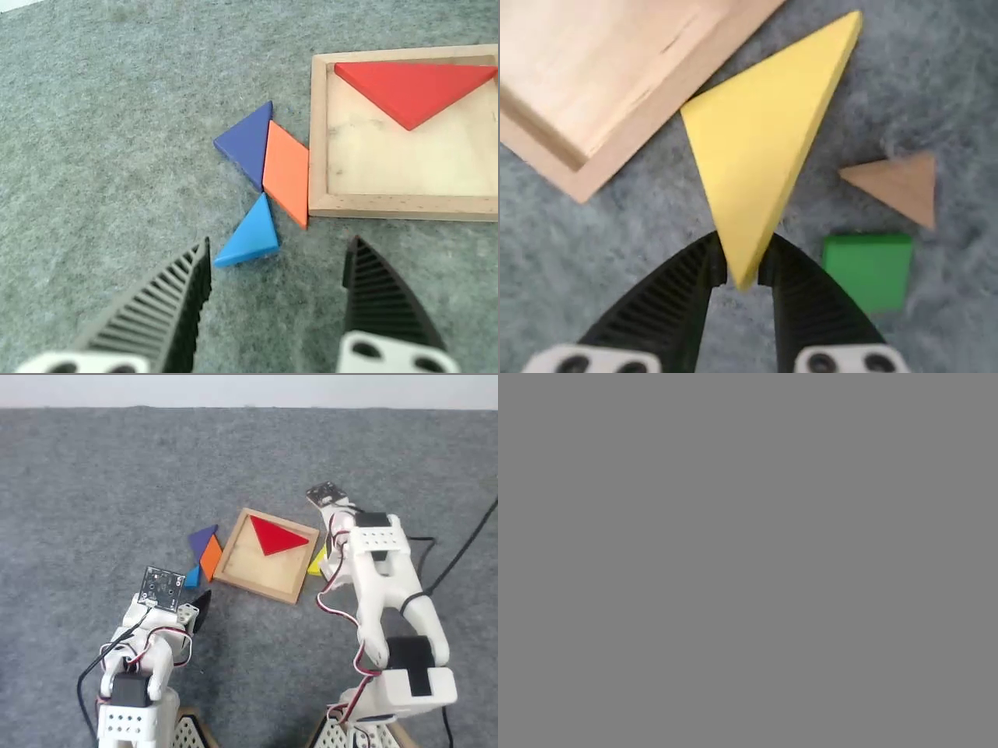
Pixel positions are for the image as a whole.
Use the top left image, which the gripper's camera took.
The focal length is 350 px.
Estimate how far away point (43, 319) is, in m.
0.188
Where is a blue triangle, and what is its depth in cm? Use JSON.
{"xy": [249, 236], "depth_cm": 18.0}
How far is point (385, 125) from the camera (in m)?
0.209
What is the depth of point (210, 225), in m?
0.197
